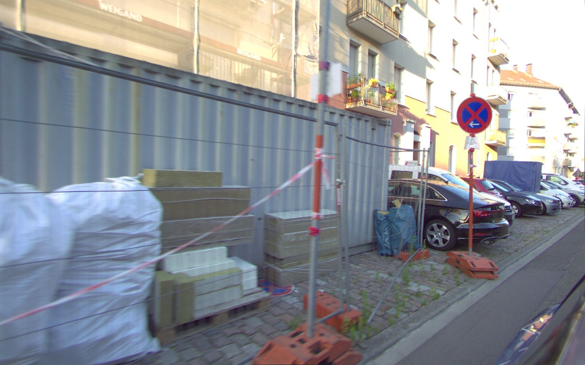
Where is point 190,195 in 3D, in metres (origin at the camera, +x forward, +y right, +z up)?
(3.03, -0.98, -0.16)

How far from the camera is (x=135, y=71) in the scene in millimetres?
1616

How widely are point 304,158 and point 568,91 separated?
67.4 m

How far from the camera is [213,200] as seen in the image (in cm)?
322

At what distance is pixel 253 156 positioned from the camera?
13.5 feet

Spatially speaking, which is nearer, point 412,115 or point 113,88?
point 113,88

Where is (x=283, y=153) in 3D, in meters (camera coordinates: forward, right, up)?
(4.41, -0.07, 0.36)

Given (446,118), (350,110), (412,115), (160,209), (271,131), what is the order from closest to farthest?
(160,209) < (271,131) < (350,110) < (412,115) < (446,118)

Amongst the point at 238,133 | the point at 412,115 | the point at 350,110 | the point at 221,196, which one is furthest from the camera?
the point at 412,115

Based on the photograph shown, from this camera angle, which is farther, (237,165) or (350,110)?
(350,110)

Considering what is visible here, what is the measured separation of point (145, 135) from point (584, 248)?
29.2ft

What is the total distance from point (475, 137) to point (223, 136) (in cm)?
2526

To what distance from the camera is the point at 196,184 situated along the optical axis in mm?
3119

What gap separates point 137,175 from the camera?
314 cm

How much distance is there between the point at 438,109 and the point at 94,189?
2038 centimetres

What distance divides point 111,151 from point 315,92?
211cm

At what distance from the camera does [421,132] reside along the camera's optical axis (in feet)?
57.8

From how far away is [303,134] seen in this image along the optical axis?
466 cm

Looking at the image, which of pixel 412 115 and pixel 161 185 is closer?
pixel 161 185

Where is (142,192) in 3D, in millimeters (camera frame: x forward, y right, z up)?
(2449, -1185, -108)

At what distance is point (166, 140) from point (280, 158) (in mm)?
1617

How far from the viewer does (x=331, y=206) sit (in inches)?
204

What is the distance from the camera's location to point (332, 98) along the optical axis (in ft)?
7.28
